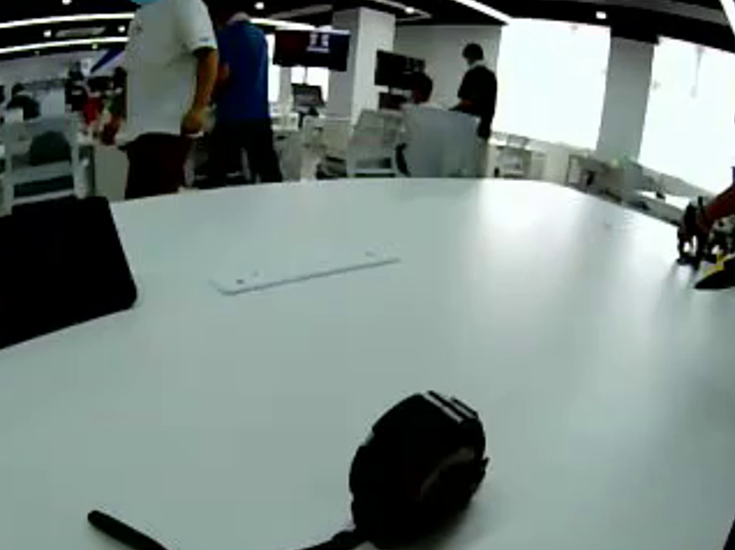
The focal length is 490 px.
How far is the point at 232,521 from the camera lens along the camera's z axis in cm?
27.1

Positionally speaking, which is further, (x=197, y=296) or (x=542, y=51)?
(x=542, y=51)

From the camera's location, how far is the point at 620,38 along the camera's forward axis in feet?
16.604

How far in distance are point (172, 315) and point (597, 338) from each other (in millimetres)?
529

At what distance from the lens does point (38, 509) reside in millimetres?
246

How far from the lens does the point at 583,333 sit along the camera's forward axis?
600 mm

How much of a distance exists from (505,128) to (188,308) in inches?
260.92

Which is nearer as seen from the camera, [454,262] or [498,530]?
[498,530]

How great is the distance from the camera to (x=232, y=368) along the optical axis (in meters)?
0.436

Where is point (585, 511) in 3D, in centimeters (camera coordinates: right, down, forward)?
(16.2, 16.7, 30.3)

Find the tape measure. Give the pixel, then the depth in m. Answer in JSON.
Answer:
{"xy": [419, 467], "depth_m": 0.247}

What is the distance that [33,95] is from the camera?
4.960 meters

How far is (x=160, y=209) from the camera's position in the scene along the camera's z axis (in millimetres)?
979

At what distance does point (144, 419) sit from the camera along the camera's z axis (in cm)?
35.3

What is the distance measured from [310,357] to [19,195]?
2.851m

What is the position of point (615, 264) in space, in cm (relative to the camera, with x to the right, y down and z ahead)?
(52.9, -3.7, 96.0)

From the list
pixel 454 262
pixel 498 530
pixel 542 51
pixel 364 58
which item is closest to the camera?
pixel 498 530

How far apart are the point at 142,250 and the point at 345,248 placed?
33.0 centimetres
